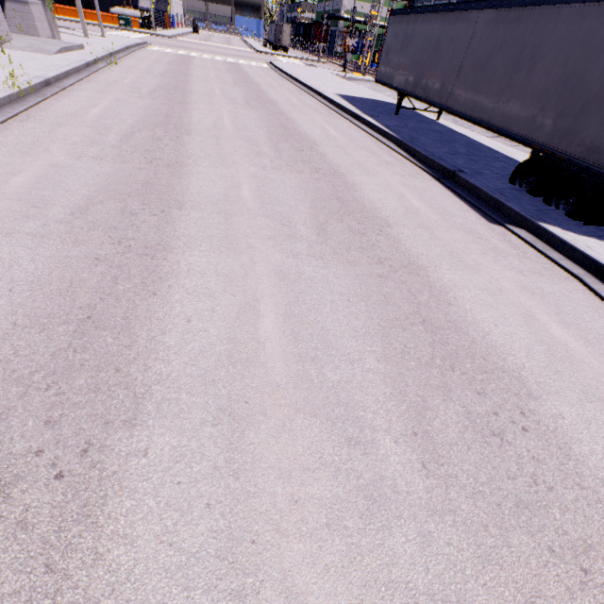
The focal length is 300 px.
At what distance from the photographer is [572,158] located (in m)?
6.57

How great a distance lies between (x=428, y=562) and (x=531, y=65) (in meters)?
10.6

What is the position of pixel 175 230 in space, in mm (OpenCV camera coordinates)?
(-1909, -1072, 4543)

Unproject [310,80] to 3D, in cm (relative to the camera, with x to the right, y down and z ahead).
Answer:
(63, -1548, 2112)

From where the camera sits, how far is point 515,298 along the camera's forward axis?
441cm

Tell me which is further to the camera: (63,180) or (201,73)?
(201,73)

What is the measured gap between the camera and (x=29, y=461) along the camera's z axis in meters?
2.07

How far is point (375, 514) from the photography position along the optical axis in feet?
6.91

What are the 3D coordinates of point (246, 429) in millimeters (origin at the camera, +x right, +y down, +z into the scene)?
(-445, 1030, 2432)

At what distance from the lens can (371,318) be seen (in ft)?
12.0

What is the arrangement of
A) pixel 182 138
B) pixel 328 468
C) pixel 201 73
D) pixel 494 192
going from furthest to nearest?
pixel 201 73 → pixel 182 138 → pixel 494 192 → pixel 328 468

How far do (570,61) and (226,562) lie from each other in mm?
10489

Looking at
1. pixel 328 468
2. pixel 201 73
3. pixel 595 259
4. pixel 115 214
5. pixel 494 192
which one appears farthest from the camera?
pixel 201 73

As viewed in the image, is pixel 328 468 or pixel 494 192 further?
pixel 494 192

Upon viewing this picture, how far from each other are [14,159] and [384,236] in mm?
6988

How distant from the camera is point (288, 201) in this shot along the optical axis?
591cm

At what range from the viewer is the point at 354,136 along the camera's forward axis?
11.0 metres

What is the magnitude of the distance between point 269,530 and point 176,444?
894mm

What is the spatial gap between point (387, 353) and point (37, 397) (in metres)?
3.15

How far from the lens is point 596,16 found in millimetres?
6133

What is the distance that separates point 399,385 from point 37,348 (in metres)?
3.38

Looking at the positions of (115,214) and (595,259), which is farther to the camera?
(595,259)

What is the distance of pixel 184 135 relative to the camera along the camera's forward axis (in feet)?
27.1
